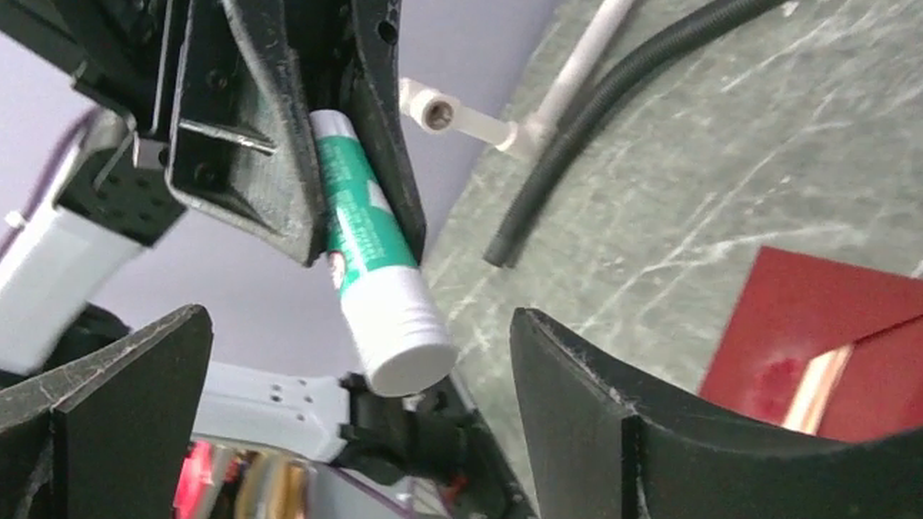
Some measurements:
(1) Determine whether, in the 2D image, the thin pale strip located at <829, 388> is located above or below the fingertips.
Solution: below
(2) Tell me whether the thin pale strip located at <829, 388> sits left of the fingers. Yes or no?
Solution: no
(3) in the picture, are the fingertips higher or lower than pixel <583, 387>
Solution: higher
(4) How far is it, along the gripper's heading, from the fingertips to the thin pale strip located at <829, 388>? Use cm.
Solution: about 7.8 cm
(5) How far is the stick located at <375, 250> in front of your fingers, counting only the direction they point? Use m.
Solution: about 0.006 m
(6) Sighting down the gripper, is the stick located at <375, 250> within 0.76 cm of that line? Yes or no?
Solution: no
